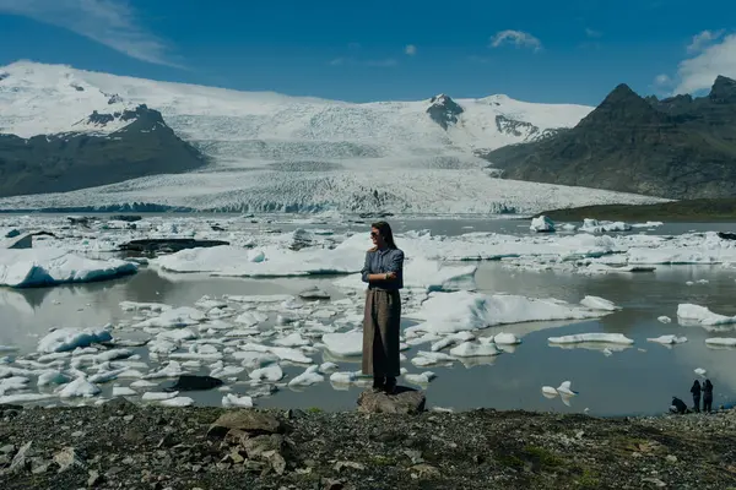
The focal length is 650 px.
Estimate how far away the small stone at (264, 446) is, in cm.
414.1
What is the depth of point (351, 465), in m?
3.96
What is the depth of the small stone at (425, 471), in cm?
395.3
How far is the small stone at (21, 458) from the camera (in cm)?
389.4
